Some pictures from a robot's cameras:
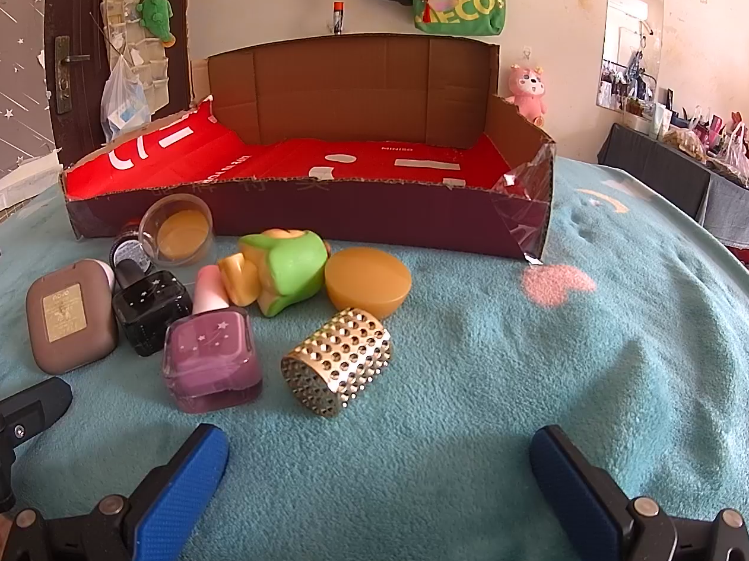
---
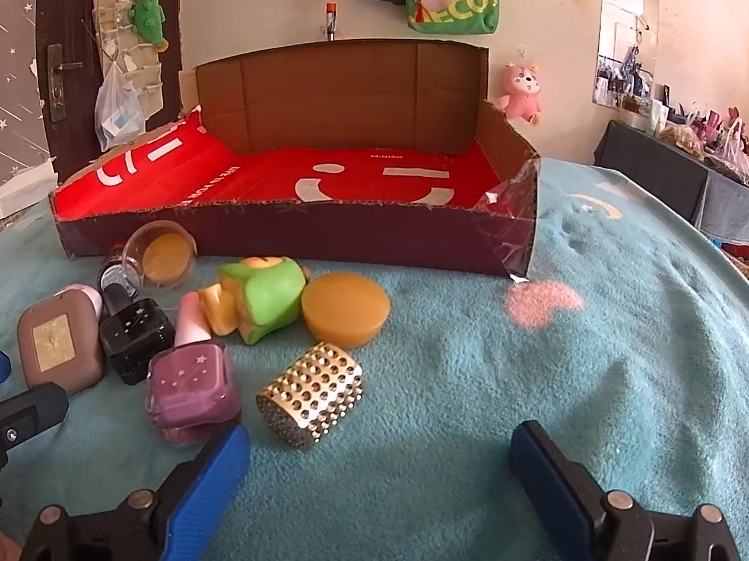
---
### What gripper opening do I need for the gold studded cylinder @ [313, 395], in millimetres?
24

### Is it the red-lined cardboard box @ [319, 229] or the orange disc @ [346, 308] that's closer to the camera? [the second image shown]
orange disc

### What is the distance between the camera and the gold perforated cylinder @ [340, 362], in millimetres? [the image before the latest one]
108

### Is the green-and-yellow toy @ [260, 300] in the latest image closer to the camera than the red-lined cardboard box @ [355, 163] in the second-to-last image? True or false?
true

